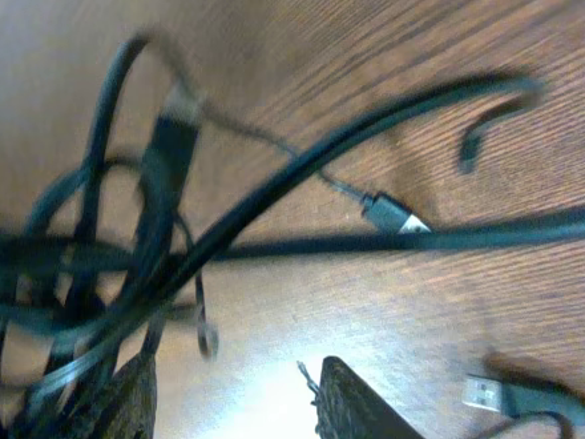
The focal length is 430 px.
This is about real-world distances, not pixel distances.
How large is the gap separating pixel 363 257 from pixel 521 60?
4.14 inches

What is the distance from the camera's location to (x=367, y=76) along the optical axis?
20.1cm

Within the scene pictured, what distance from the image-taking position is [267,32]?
8.87 inches

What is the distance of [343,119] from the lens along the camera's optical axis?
8.34 inches

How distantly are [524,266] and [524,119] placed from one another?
57mm

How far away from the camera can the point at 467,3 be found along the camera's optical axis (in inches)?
6.89

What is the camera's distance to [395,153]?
20.1cm

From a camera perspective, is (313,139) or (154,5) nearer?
(313,139)

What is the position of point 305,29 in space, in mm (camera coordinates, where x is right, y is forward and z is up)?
(6, 214, 93)

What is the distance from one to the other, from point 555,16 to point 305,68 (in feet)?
0.336

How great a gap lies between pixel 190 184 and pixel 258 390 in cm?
14.1

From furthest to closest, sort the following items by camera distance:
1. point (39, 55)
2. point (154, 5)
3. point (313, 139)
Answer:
point (39, 55)
point (154, 5)
point (313, 139)

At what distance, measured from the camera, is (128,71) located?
0.293 m

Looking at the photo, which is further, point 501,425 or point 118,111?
point 118,111

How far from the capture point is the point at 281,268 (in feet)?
0.819

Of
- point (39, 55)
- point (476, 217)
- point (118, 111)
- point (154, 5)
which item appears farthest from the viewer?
point (39, 55)

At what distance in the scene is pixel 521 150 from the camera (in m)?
0.175

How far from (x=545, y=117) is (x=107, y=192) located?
0.961ft

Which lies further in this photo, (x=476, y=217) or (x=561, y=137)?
(x=476, y=217)

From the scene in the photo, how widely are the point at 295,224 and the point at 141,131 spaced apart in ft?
0.457

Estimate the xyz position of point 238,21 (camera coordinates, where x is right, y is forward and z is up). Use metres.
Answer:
(-0.030, 0.234, 0.109)

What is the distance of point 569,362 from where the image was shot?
18.0 cm

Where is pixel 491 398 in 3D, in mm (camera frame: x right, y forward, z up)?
(86, 199, -78)
